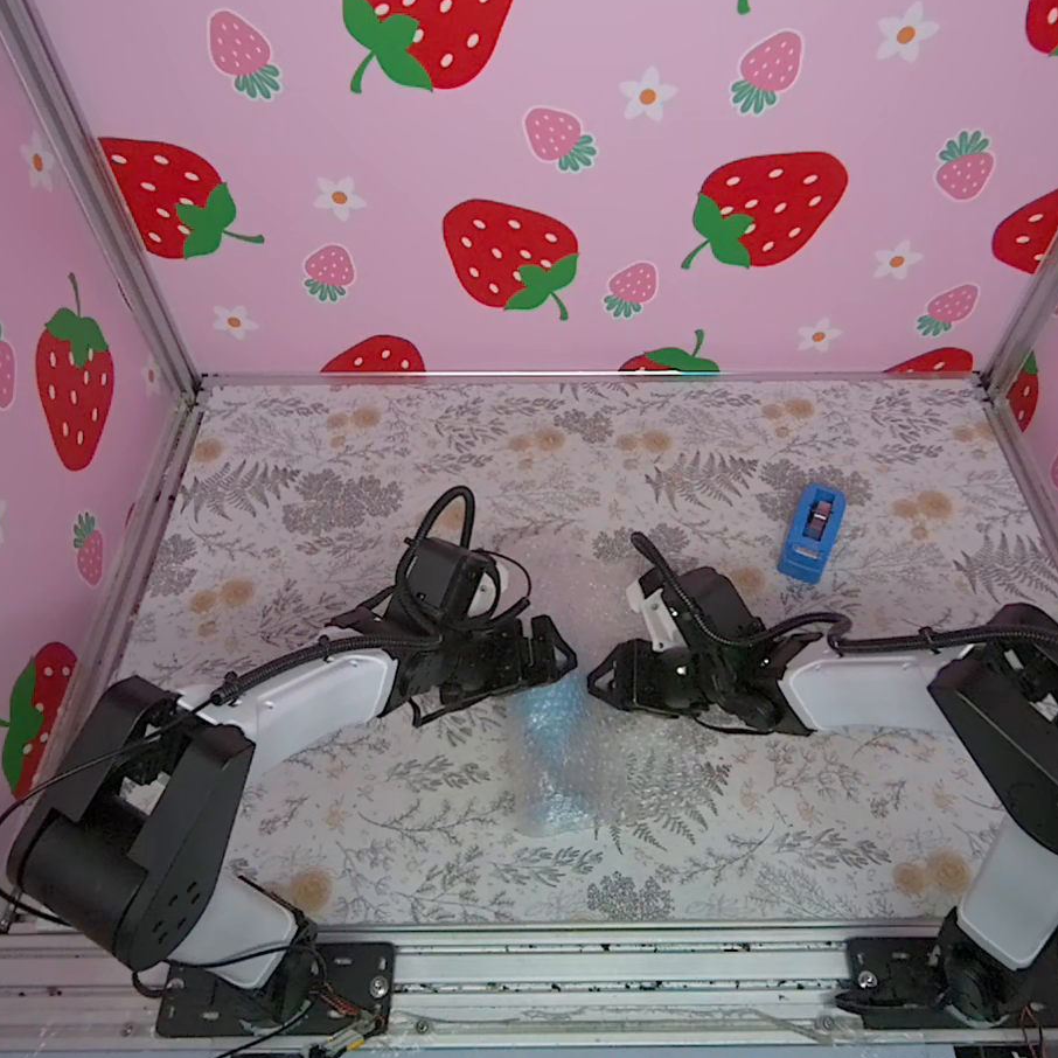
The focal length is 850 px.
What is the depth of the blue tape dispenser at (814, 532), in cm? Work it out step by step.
Opposite edges: (797, 580), (831, 484)
True span ≈ 12.8 cm
Apparent span = √((831 - 797)² + (580 - 484)²) = 102 px
Depth = focal length · true span / apparent span = 850 · 12.8 / 102 = 106.7 cm
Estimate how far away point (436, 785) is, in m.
0.876
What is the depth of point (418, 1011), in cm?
74.5
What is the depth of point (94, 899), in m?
0.438
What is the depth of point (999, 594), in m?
1.015
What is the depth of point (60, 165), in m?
0.963
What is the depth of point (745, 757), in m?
0.890
